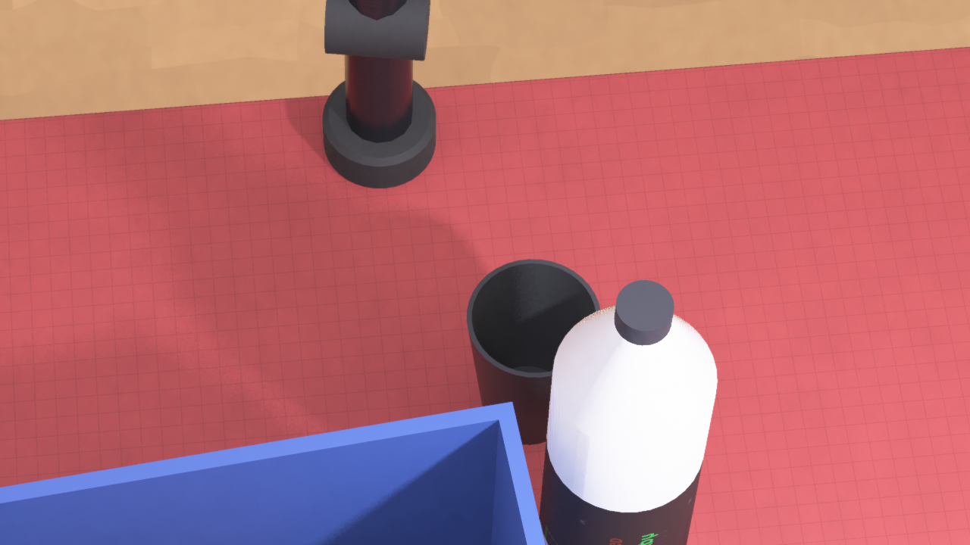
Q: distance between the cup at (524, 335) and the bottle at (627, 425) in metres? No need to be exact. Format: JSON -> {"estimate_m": 0.3}
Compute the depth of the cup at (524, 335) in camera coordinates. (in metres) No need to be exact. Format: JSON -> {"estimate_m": 1.9}
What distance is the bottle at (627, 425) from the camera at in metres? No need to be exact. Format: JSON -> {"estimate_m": 1.6}
